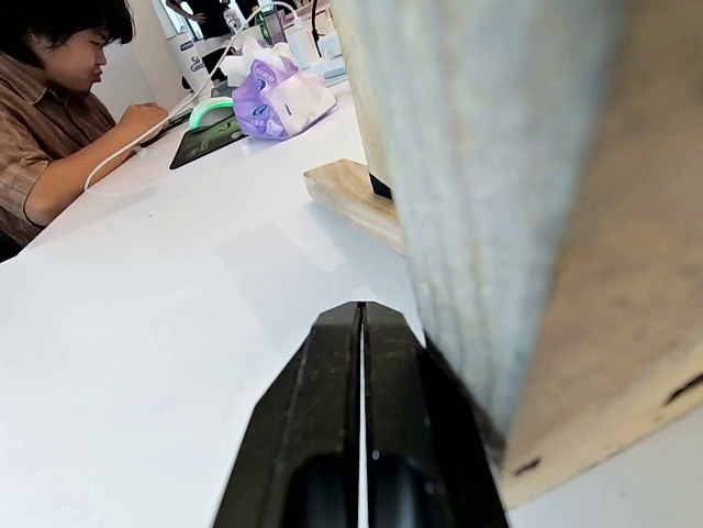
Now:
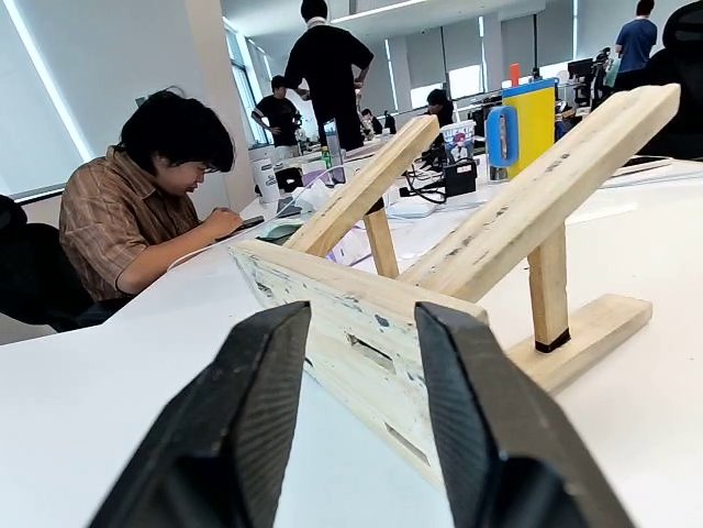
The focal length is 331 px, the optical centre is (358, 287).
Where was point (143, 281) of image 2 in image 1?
[57, 206]
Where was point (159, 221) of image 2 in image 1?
[65, 133]
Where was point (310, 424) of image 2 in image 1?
[251, 321]
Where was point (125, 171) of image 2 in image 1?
[1, 69]
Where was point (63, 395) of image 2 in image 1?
out of view
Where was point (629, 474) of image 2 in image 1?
out of view
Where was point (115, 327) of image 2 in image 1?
[18, 258]
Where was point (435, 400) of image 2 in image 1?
on the gripper
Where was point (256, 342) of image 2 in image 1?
on the gripper
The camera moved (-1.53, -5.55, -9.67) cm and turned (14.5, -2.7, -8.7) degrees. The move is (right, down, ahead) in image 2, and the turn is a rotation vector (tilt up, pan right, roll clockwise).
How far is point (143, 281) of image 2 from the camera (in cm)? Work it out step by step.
Same point in image 1: (57, 206)
Lens distortion: small
Corrected for the turn = (57, 206) rotated by (-14.5, 2.7, 8.7) degrees = (104, 253)
Parallax in x = 104 - 143 = -39 px
Pixels from centre = 104 - 358 = -254 px
Depth = (focal length × move right - pixels from centre × move ahead) / parallax = (331 × (-1.53) - (-254) × (-9.67)) / (-39) = (-506.43 - 2456.18) / (-39) = -2962.61 / (-39) = 76.0 cm
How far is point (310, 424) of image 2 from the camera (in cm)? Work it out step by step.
Same point in image 1: (251, 321)
Lens distortion: small
Corrected for the turn = (251, 321) rotated by (-14.5, 2.7, 8.7) degrees = (252, 392)
Parallax in x = 252 - 310 = -58 px
Pixels from centre = 252 - 358 = -106 px
Depth = (focal length × move right - pixels from centre × move ahead) / parallax = (331 × (-1.53) - (-106) × (-9.67)) / (-58) = (-506.43 - 1025.02) / (-58) = -1531.45 / (-58) = 26.4 cm
